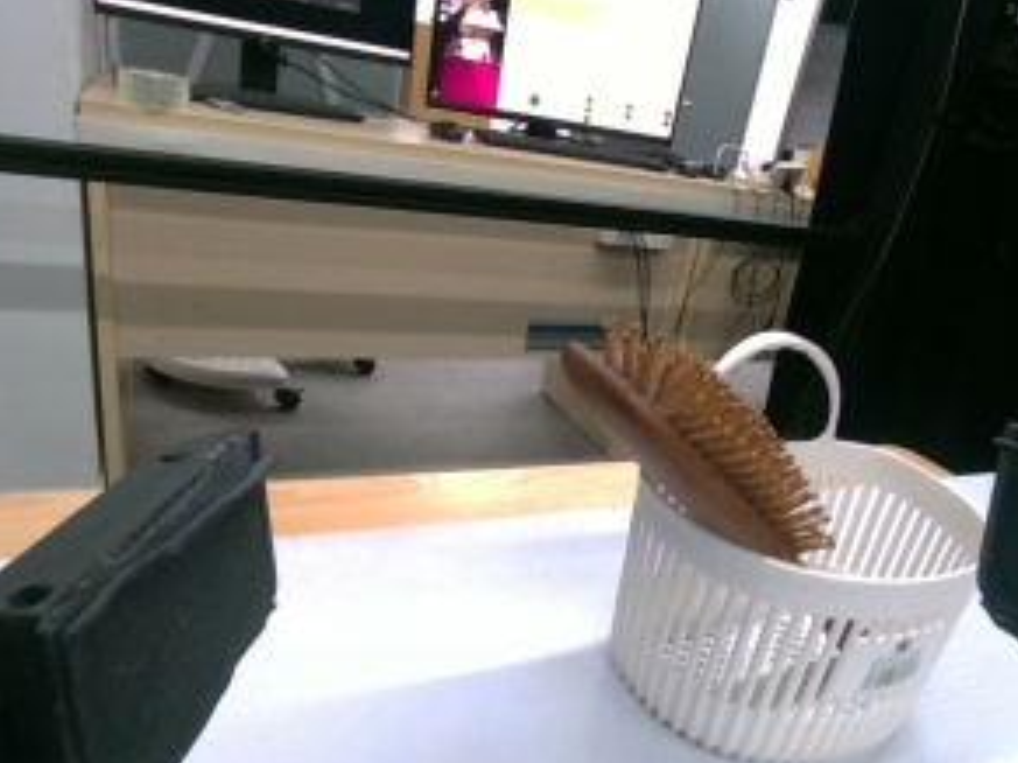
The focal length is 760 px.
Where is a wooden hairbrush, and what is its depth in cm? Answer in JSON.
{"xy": [704, 442], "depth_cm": 25.5}
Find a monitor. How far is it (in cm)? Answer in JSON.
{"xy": [550, 57], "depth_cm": 170.2}
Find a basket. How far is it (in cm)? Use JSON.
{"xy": [774, 652], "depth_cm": 29.0}
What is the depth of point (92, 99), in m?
1.15
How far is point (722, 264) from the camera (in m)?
1.73
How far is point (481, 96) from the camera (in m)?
1.69
